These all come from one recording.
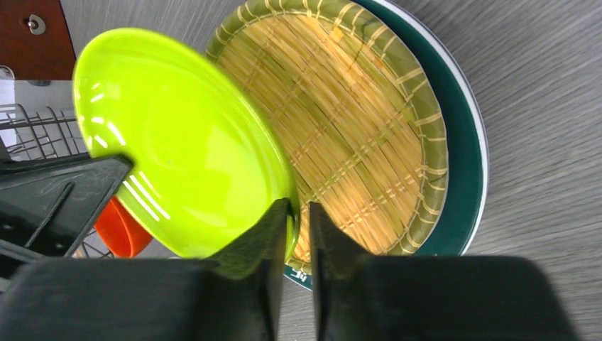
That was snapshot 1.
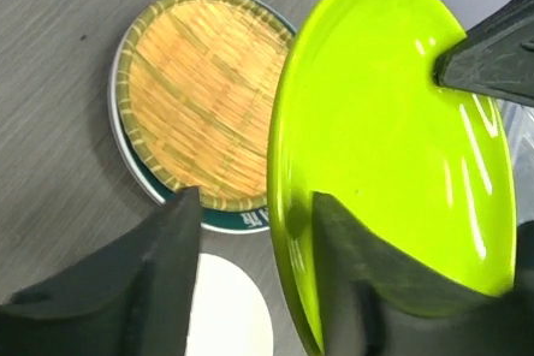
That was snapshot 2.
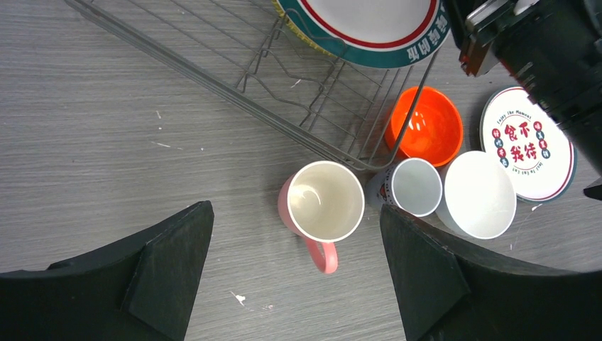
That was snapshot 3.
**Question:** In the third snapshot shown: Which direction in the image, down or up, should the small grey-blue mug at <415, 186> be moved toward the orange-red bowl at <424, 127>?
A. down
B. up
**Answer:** B.

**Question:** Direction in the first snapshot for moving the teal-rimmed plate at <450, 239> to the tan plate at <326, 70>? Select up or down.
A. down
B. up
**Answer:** B.

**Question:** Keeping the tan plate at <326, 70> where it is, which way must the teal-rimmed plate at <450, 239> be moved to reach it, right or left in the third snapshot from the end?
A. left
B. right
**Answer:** A.

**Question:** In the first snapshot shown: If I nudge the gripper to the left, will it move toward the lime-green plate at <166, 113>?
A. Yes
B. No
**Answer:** A.

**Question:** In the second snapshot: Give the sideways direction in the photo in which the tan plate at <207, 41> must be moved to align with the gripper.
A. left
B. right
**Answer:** B.

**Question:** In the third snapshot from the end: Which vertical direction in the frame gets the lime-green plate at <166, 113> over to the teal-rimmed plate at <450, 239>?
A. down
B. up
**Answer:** A.

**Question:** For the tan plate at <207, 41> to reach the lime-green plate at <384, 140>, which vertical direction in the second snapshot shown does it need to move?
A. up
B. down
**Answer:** B.

